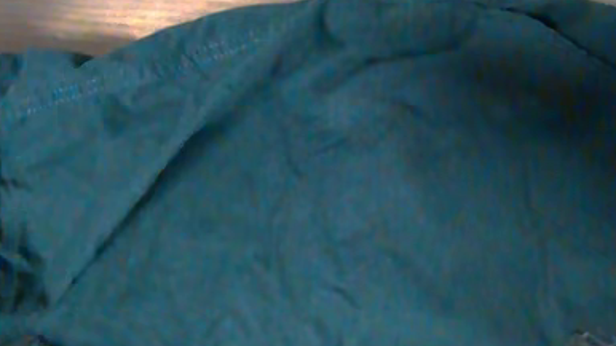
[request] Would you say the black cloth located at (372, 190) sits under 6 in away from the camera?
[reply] No.
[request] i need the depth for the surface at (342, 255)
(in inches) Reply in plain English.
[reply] The scene depth at the surface at (342, 255) is 10 in.
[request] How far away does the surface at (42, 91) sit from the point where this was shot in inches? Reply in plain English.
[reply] From the viewpoint of this photo, the surface at (42, 91) is 12 in away.
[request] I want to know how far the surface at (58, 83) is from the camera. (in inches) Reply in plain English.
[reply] The distance from the camera to the surface at (58, 83) is 12 in.
